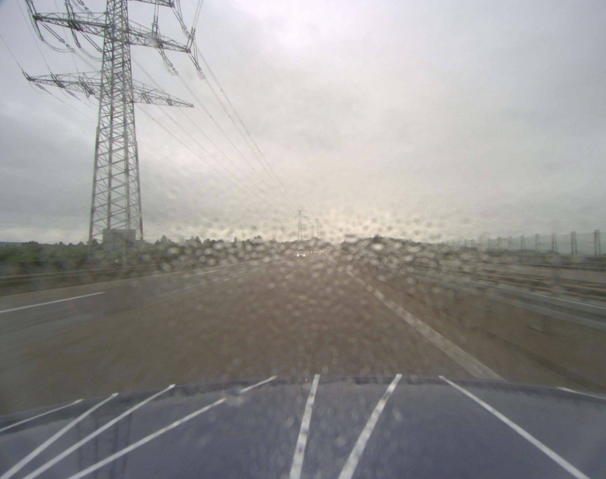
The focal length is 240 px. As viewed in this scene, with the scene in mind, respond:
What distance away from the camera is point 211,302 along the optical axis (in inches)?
332

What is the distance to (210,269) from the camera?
1004 inches

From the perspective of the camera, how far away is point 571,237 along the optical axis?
22.7 m

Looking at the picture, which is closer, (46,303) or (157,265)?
(46,303)

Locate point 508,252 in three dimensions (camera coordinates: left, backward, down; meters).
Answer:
(-28.05, -31.06, 1.77)

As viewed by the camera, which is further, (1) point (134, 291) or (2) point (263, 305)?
(1) point (134, 291)

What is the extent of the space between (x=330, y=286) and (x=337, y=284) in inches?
21.6

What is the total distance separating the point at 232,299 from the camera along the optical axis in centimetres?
897

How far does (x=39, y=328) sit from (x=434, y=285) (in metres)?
10.3

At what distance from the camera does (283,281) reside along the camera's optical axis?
13568mm

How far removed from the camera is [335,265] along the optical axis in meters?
23.8

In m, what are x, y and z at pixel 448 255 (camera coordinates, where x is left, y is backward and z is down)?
(-27.63, -43.78, 3.02)

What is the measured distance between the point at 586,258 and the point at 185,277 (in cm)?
3533

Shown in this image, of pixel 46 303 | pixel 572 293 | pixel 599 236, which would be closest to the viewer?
pixel 572 293

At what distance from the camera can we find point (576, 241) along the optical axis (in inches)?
874

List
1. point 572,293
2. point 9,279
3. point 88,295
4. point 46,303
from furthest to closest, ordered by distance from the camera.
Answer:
point 9,279 > point 88,295 > point 46,303 > point 572,293

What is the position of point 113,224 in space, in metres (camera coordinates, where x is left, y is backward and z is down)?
(38.92, -53.10, -2.80)

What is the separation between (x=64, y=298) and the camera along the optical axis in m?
10.7

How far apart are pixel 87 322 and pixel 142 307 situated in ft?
5.50

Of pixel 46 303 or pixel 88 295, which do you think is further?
pixel 88 295

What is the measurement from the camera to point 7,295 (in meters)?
11.6

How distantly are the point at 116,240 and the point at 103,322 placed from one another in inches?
647

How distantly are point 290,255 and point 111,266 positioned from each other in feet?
183
